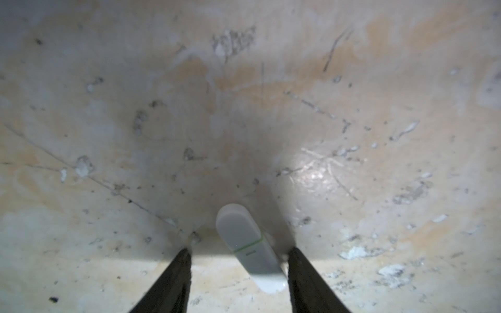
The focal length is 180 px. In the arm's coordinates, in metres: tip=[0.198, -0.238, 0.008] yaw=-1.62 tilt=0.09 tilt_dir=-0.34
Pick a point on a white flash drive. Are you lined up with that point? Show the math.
White flash drive: at (247, 244)
Spot straight below the gripper: (245, 256)
Error right in the picture ≈ 0.001 m
Error up in the picture ≈ 0.015 m
Picture right, in the arm's axes = (cos(yaw), sin(yaw)) = (cos(-1.62), sin(-1.62)) = (-0.049, -0.999)
Picture up, in the arm's axes = (-sin(yaw), cos(yaw)) = (0.999, -0.049)
Move = error right * picture right + error up * picture up = 0.001 * (-0.049, -0.999) + 0.015 * (0.999, -0.049) = (0.015, -0.002) m
New position = tip + move = (0.198, -0.238) + (0.015, -0.002) = (0.213, -0.240) m
Distance to move = sqrt(0.015^2 + (-0.002)^2) = 0.015 m
Lined up (within 0.02 m)? 0.015 < 0.02, so yes
